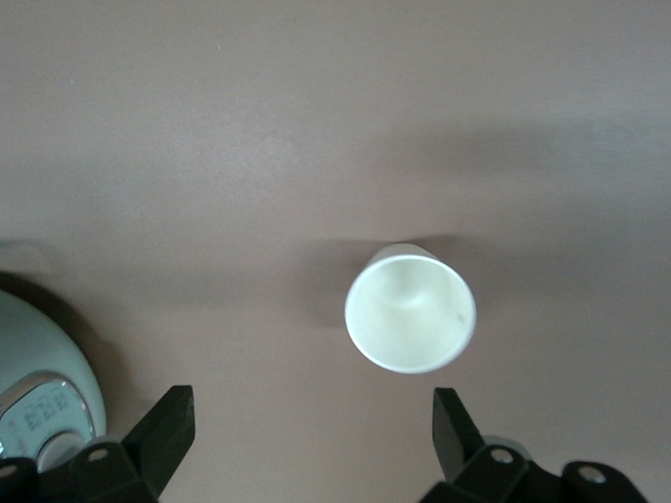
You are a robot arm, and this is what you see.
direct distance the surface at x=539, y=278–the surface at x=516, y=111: 12.8 cm
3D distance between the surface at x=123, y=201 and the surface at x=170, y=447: 26.2 cm
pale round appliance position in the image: x=37, y=381
